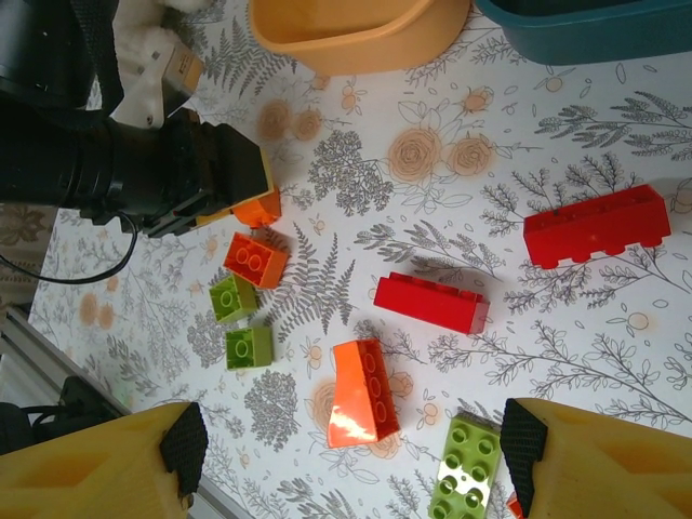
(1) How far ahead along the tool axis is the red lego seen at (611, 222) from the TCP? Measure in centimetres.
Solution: 12
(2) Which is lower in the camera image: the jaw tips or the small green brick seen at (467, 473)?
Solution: the small green brick seen at (467, 473)
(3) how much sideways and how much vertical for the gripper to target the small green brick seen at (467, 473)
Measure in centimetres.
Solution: right by 7 and down by 15
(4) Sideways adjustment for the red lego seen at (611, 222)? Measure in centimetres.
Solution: right by 13
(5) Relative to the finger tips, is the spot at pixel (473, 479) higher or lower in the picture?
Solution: lower
